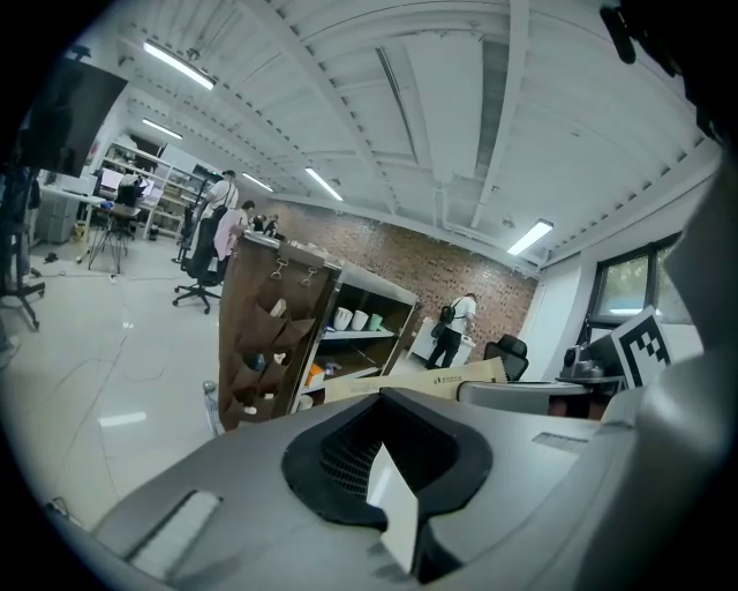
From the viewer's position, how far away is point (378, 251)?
3.597m

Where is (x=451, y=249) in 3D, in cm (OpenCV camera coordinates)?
(159.1, -93.8, 322.5)

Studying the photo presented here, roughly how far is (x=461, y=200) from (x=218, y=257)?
329.9 centimetres

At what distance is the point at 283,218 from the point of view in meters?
4.419

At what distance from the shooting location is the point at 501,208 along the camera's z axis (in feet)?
6.762

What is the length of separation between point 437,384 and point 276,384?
685 mm

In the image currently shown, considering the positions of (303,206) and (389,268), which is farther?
(303,206)

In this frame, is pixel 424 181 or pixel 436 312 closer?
pixel 424 181

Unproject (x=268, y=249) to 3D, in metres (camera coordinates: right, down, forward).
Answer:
(-0.266, -0.122, 0.403)

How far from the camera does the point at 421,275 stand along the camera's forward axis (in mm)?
3327

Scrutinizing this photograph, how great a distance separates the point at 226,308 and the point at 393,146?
8.591 ft

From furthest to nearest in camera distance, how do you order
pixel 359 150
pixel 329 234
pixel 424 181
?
pixel 329 234 > pixel 424 181 > pixel 359 150

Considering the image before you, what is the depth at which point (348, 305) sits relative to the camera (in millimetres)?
1327

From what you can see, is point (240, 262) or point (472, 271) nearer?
point (240, 262)

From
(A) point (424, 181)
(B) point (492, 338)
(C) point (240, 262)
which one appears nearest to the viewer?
(C) point (240, 262)

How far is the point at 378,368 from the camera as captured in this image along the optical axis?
3.913 feet

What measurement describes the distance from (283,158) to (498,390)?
4.837 metres

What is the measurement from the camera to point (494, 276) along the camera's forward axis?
2.973m

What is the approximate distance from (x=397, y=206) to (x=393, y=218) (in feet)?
0.949

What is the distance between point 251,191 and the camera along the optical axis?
14.855 ft

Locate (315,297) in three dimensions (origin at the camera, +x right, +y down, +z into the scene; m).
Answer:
(-0.193, 0.001, 0.583)

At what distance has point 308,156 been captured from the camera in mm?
2806

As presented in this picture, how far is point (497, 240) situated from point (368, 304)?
287.3cm
